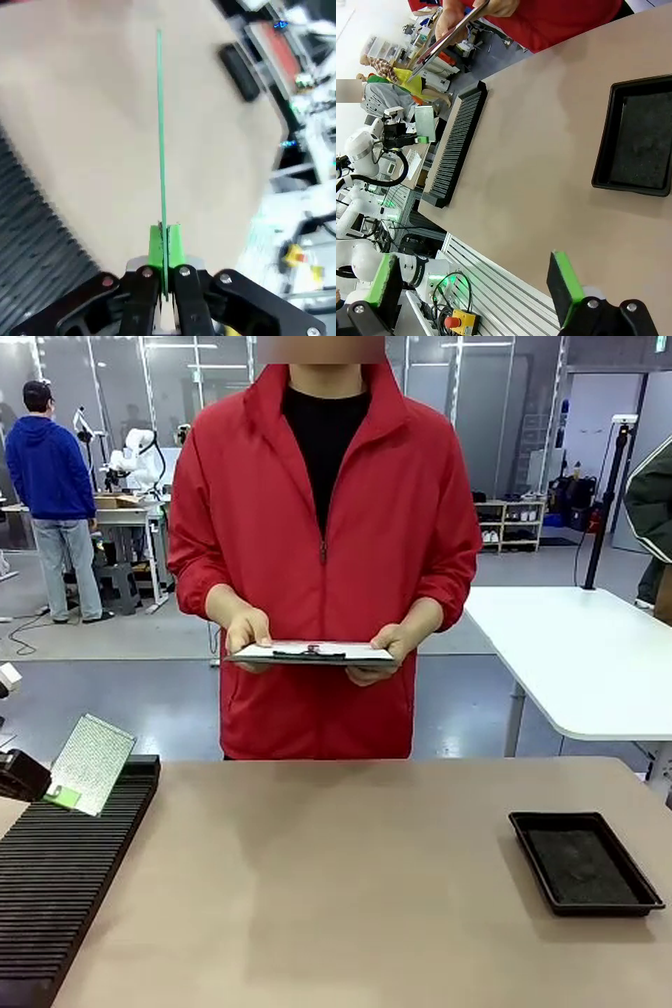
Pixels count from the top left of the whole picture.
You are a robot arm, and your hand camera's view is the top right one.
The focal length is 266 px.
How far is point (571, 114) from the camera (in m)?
0.53
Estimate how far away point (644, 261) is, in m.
0.30
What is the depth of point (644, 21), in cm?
38.0
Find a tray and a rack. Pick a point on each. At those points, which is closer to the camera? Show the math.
Tray: at (639, 136), depth ~ 34.8 cm
Rack: at (458, 141), depth ~ 97.4 cm
Comparison: 34.8 < 97.4
Closer to the camera: tray
